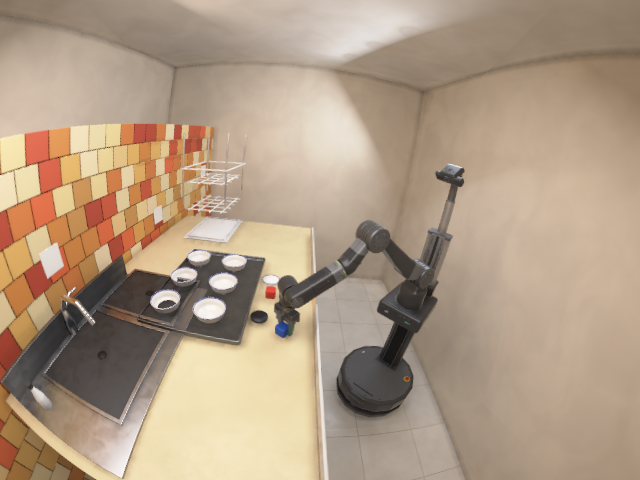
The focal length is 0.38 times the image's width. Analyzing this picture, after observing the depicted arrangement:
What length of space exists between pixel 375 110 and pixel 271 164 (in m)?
1.31

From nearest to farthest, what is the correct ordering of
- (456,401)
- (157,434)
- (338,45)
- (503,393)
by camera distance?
(157,434) → (503,393) → (456,401) → (338,45)

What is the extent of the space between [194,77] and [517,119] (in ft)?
10.06

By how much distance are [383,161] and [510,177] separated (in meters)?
1.61

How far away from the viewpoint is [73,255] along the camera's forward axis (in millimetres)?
719

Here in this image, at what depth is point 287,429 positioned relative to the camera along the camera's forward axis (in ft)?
1.89

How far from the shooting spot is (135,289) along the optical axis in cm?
97.8

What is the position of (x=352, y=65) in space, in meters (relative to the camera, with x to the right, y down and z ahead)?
(0.320, -1.719, 1.931)

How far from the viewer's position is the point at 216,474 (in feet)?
1.26

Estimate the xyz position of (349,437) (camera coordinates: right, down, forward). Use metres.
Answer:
(0.196, 1.314, 1.220)

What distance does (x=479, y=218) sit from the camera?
1.42 meters

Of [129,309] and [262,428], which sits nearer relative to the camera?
[262,428]

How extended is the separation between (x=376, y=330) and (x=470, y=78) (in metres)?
2.50

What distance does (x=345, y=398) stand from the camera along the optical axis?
56.14 inches

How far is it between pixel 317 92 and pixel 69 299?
8.691 feet

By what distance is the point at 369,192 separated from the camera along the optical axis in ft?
8.94

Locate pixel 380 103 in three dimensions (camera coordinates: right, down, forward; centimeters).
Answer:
(66.8, -150.7, 231.4)

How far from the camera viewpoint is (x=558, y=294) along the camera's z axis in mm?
721

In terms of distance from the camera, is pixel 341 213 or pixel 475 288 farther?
pixel 341 213

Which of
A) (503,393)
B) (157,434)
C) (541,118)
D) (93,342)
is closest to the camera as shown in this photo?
(157,434)

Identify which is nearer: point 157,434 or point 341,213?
point 157,434

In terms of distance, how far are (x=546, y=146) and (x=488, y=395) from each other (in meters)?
1.47

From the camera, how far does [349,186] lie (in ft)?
8.82
